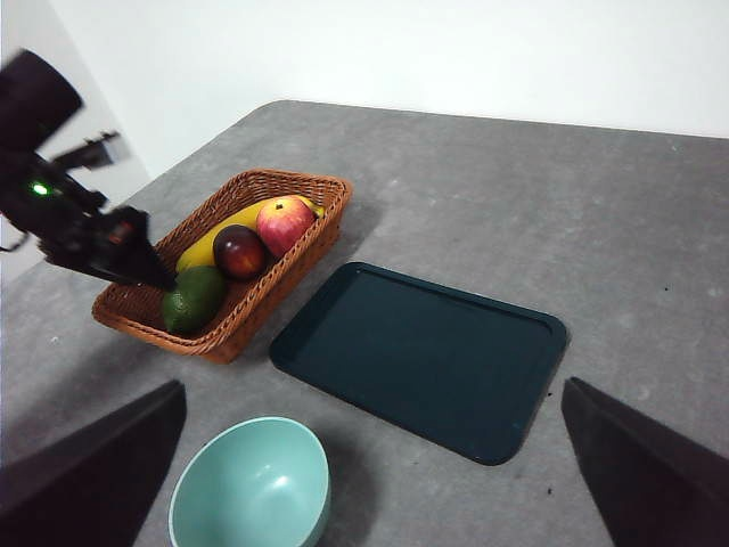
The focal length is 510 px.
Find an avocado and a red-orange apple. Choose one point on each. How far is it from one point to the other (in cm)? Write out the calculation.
Avocado: at (193, 296), depth ≈ 55.8 cm
Red-orange apple: at (285, 223), depth ≈ 59.0 cm
Difference in the image plane ≈ 12.5 cm
Depth difference = 59.0 − 55.8 = 3.2 cm
Distance = √(difference in the image plane² + depth difference²) = √(12.5² + 3.2²) = 12.9 cm
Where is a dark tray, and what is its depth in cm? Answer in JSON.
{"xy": [422, 359], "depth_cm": 48.9}
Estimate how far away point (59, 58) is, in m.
1.182
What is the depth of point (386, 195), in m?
0.711
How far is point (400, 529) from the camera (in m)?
0.386
